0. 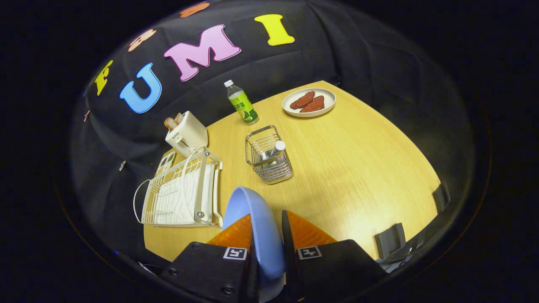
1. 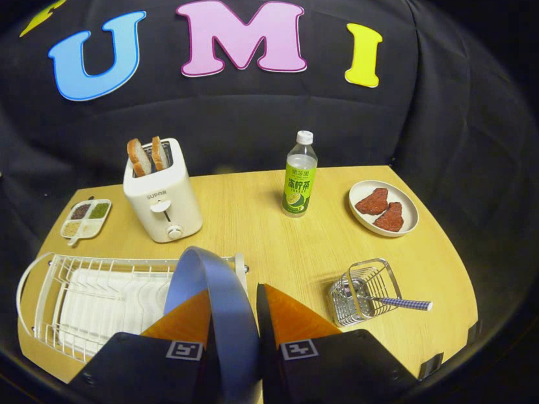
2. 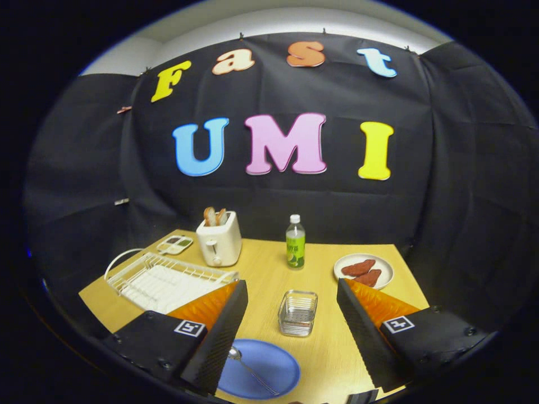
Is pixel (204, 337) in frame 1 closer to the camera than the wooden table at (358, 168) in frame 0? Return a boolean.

True

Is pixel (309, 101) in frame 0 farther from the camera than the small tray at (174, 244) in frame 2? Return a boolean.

False

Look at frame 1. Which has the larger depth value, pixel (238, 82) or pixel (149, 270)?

Pixel (238, 82)

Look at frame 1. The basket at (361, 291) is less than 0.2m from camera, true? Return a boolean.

False

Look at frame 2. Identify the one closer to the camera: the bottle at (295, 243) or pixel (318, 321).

Pixel (318, 321)

